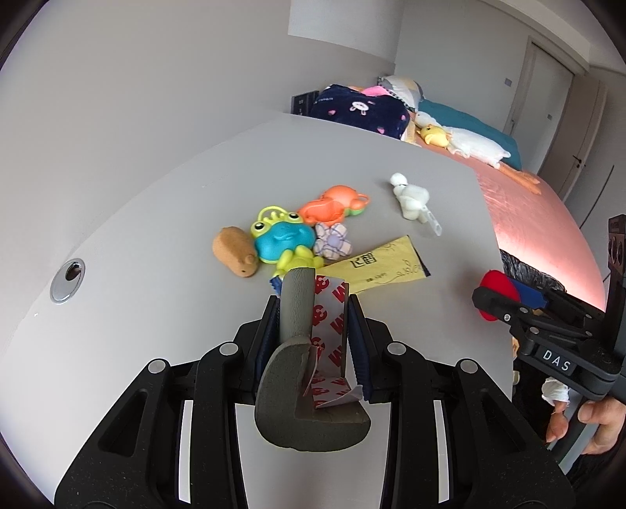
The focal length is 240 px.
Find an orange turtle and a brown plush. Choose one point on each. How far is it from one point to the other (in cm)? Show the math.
Orange turtle: at (333, 204), depth ~ 24.6 cm
Brown plush: at (234, 257), depth ~ 18.0 cm
Difference in the image plane ~ 9.7 cm
Depth difference = 24.6 - 18.0 = 6.6 cm
Distance = sqrt(difference in the image plane**2 + depth difference**2) = sqrt(9.7**2 + 6.6**2) = 11.7 cm
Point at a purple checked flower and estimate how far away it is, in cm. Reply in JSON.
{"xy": [333, 244], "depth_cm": 22.3}
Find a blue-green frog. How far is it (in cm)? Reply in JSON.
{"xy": [283, 239], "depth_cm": 19.8}
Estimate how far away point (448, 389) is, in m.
0.06
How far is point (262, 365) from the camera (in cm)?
7.4
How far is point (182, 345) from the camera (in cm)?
15.2
